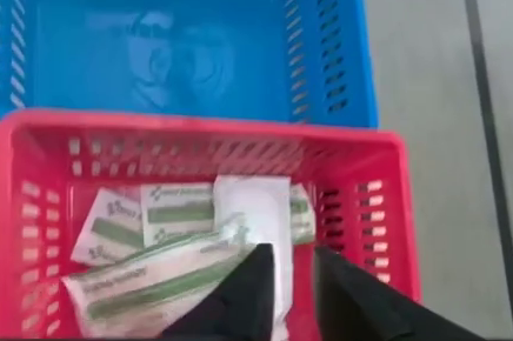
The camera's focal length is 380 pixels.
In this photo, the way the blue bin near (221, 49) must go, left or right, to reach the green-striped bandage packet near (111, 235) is left.
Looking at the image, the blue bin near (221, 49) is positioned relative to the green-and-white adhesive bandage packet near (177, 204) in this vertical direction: up.
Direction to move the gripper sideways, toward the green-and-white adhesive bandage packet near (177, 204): left.
